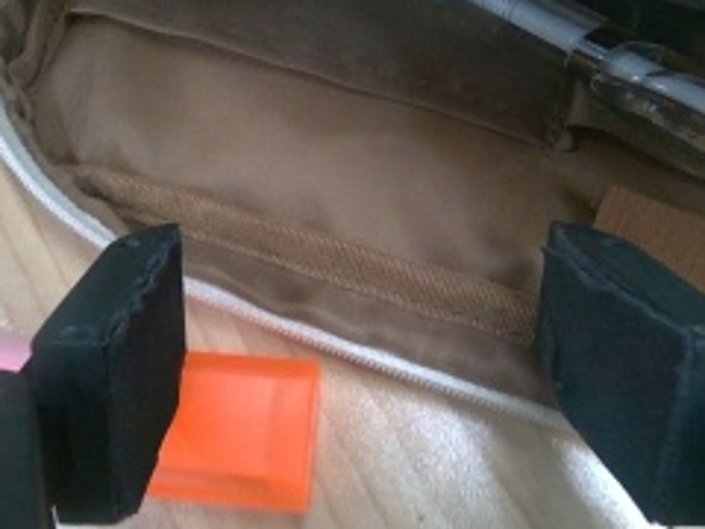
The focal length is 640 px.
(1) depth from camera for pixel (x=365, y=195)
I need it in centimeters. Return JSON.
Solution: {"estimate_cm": 12.5}
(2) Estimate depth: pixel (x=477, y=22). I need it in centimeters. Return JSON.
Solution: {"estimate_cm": 13.6}
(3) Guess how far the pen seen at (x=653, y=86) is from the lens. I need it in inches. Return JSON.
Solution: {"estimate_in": 4.8}
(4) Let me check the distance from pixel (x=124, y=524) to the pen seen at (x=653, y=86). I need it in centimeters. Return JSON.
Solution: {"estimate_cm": 12.4}
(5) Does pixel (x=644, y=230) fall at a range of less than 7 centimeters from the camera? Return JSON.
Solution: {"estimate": false}
